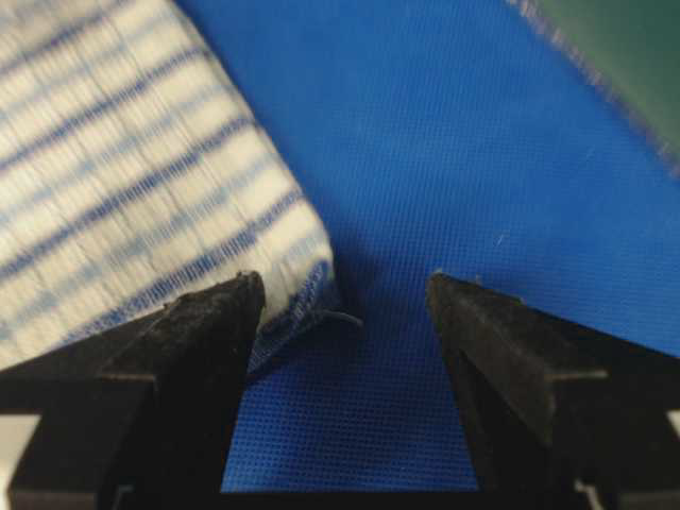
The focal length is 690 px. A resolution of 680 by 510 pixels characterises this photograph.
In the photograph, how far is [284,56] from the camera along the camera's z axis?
20.1cm

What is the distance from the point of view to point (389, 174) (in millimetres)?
191

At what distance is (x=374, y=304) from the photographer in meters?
0.181

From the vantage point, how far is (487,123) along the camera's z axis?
0.195 meters

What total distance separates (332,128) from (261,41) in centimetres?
3.5

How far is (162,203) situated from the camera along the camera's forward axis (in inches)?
6.90

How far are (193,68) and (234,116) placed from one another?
18 mm

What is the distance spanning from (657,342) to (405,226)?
2.81 inches

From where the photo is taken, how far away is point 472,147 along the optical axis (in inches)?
7.59

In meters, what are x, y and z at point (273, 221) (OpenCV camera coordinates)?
(-0.016, -0.011, 0.174)

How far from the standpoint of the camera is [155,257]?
17.2cm

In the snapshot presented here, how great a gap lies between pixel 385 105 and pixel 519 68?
1.60 inches

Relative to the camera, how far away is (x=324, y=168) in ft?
0.628

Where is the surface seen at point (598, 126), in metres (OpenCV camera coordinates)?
(0.074, -0.039, 0.195)

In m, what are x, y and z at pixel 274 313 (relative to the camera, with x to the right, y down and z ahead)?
(-0.015, 0.012, 0.168)

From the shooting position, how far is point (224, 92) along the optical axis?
18.5 centimetres

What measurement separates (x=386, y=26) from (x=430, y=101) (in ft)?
0.091
